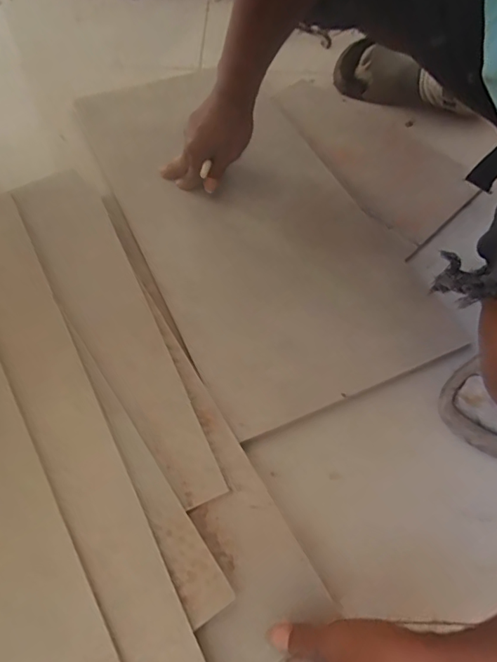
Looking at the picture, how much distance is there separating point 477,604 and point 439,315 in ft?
0.95

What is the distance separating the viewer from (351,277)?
1.970 feet

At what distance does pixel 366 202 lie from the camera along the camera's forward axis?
673mm

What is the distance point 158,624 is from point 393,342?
1.155ft

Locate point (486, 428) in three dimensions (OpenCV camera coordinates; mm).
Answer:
(228, 93, 487)

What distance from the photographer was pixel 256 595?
0.39 m

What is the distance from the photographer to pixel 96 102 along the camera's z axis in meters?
0.78

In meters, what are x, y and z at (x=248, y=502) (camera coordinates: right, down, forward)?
(0.000, 0.148, 0.440)

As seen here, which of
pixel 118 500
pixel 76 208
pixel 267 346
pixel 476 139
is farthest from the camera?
pixel 476 139

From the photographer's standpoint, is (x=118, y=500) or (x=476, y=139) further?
(x=476, y=139)

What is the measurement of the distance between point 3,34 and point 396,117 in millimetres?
690

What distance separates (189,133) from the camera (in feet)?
1.94

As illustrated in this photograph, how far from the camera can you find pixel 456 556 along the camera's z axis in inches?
17.78

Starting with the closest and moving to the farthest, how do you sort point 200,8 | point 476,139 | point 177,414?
point 177,414, point 476,139, point 200,8

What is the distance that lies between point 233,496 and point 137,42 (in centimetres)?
81.0

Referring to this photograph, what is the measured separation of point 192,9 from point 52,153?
451 mm

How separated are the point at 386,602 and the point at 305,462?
13.1 centimetres

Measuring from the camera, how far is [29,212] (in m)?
0.61

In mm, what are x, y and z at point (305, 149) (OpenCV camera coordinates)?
(82, -260, 730)

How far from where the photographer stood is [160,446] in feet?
1.49

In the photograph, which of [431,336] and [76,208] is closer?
[431,336]

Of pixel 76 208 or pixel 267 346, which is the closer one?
pixel 267 346

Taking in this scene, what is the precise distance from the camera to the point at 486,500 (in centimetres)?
48.7
